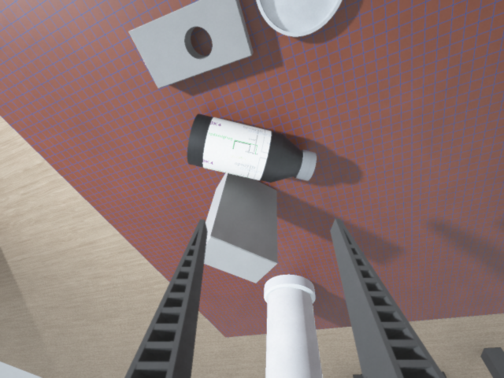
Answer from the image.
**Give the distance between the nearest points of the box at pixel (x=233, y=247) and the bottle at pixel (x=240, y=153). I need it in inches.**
0.5 in

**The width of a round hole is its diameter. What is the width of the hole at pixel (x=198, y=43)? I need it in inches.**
0.9 in

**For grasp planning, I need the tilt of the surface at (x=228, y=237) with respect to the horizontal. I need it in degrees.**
90°

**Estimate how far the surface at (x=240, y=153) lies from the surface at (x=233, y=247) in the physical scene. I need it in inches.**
3.3 in

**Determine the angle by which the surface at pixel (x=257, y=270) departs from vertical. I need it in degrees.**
90°

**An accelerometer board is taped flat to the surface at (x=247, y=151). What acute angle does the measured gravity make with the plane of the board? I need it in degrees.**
60°

